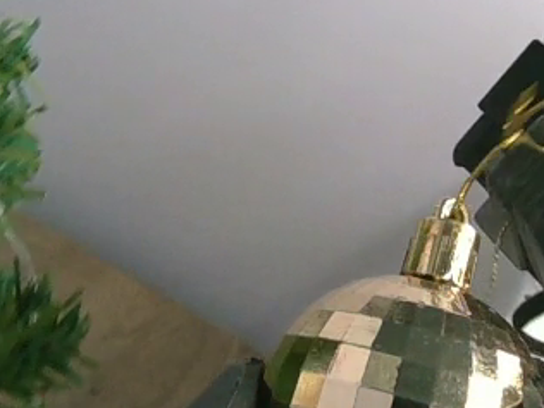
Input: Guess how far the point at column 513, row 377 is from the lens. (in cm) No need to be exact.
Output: 8 centimetres.
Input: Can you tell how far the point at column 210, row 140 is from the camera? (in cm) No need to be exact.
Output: 75 centimetres.
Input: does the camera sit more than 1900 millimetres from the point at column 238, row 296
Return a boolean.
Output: False
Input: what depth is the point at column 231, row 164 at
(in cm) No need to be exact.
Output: 75 centimetres.
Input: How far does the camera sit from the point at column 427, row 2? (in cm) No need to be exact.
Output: 64 centimetres.
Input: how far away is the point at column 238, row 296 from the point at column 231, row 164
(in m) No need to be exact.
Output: 0.16 metres.
